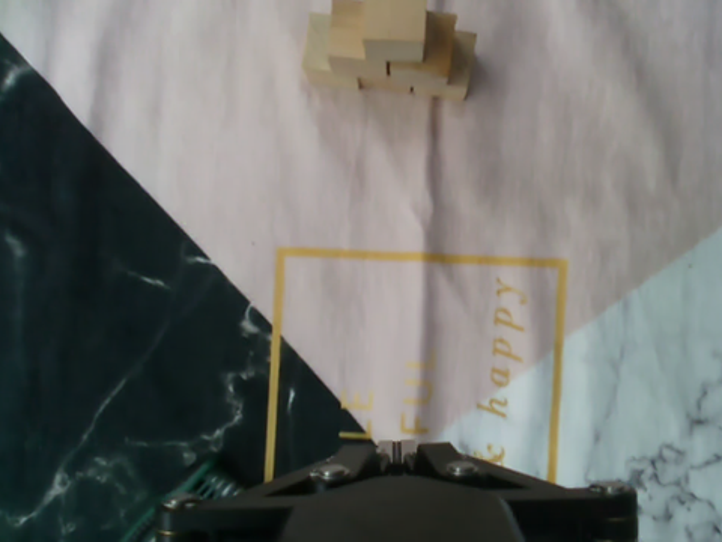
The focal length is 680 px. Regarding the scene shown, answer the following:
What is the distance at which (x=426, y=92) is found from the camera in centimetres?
39.2

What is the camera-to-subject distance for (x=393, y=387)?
395 mm

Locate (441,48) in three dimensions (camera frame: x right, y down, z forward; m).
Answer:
(0.041, -0.114, 0.347)

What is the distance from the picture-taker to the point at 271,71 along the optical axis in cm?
40.1

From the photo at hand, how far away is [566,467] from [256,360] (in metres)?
0.192

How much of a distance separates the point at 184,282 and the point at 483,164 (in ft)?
0.615

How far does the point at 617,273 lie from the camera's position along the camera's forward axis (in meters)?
0.393

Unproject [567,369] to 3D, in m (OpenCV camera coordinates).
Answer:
(0.122, 0.058, 0.393)

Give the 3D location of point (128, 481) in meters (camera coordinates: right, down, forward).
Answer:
(-0.132, 0.120, 0.403)

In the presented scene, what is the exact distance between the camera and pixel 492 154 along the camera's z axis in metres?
0.396

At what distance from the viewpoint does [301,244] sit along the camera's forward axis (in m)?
0.400

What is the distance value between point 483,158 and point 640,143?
0.093 m

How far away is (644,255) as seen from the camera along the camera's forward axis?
0.392 meters

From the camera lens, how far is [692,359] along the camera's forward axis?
0.391 metres

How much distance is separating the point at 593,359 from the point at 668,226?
9.0 cm

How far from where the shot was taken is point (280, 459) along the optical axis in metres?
0.399

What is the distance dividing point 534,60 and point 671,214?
0.399 ft

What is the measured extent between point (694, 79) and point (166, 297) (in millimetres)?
335
